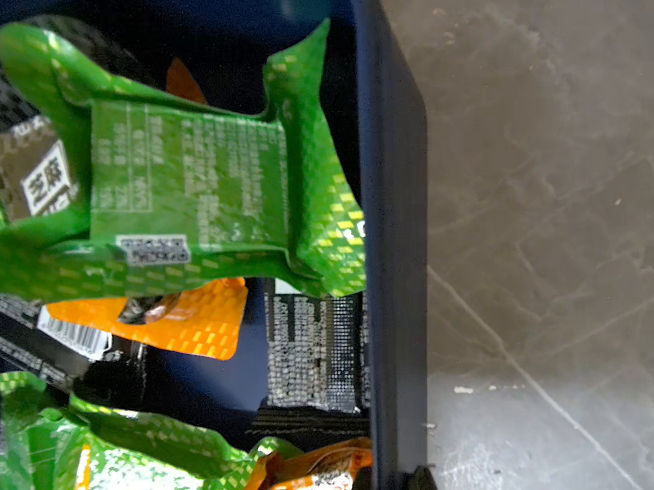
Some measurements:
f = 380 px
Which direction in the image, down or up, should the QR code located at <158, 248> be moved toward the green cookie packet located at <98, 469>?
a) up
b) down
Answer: b
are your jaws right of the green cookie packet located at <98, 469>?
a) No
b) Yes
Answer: b
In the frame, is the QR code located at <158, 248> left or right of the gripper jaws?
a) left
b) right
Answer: a
